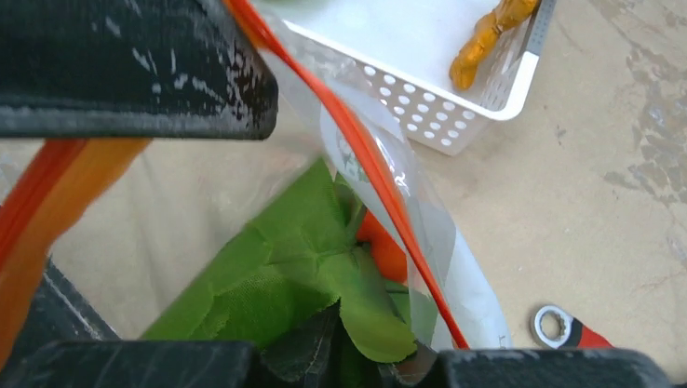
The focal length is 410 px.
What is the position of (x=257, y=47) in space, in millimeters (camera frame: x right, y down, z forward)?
(-16, -28, 77)

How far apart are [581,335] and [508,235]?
0.293 feet

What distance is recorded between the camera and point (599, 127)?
1.215 ft

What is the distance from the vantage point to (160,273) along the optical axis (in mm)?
289

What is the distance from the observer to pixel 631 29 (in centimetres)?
41.6

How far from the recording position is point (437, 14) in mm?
389

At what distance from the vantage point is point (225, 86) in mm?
73

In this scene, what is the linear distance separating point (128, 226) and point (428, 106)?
234 mm

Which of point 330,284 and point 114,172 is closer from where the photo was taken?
point 114,172

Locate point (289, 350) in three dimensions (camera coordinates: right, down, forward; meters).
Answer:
(-0.011, 0.034, 0.086)

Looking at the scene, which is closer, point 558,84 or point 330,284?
point 330,284

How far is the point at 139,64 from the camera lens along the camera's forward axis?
0.061 meters

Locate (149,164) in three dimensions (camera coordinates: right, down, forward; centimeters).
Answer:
(-15.0, -2.3, 31.5)

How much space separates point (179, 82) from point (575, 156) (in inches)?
14.76

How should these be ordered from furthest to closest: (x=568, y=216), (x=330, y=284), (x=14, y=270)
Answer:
(x=568, y=216)
(x=330, y=284)
(x=14, y=270)

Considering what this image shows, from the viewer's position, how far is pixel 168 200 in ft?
1.008

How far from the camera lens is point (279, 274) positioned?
12.3 centimetres

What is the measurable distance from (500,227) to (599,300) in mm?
98

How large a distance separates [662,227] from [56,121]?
431 millimetres

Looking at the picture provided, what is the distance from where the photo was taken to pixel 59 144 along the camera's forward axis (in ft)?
0.208

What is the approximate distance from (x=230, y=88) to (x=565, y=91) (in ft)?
1.287

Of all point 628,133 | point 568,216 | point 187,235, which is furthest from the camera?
point 628,133
